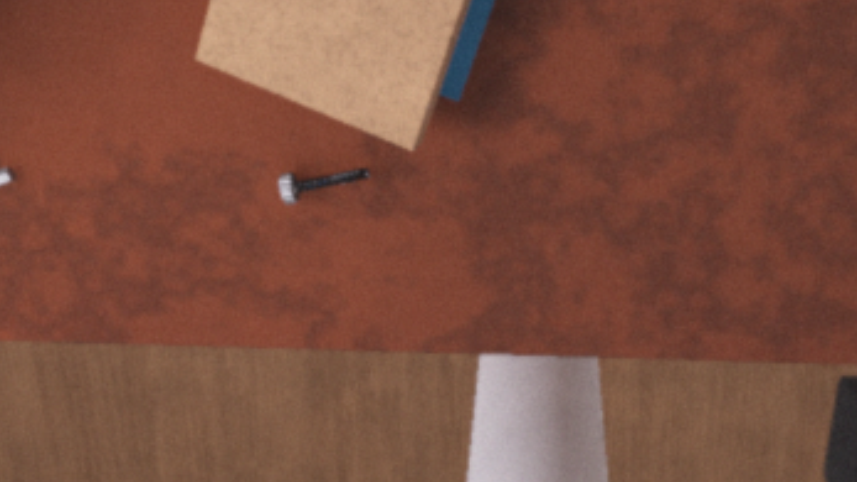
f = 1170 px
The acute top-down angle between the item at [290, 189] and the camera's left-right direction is 14°.
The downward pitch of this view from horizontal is 65°.
